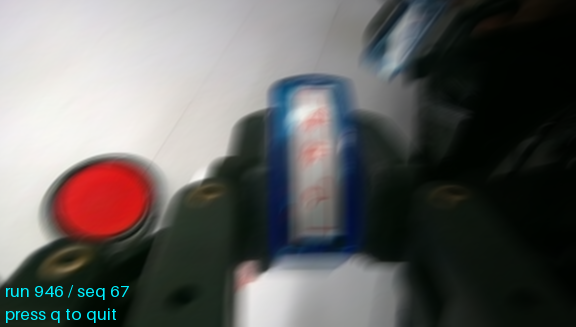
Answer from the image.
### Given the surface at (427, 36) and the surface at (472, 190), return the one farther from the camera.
The surface at (472, 190)

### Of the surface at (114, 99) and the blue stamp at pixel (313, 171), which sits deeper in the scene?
The surface at (114, 99)

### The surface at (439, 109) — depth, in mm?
1123mm

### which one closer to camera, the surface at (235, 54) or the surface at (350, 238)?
The surface at (350, 238)

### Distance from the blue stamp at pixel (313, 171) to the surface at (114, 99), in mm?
251mm

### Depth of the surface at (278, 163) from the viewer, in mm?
98mm

